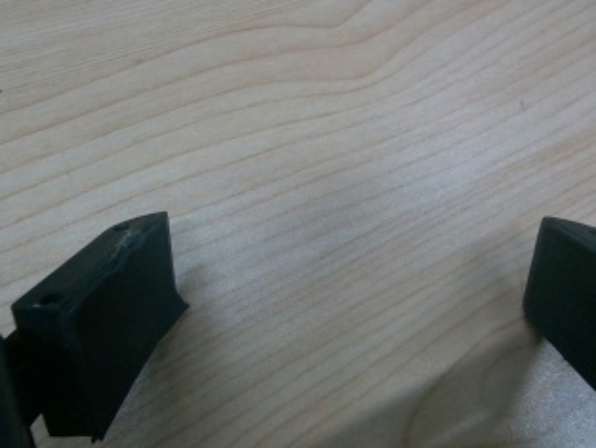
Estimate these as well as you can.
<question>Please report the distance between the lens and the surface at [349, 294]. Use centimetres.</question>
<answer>10.0</answer>
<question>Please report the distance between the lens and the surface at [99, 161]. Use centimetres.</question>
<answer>11.9</answer>
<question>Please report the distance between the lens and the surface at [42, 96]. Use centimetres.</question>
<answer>13.1</answer>
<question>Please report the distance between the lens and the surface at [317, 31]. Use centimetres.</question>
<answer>14.0</answer>
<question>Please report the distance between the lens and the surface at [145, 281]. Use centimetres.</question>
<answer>7.9</answer>
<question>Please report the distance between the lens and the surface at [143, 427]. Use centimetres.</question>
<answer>8.8</answer>
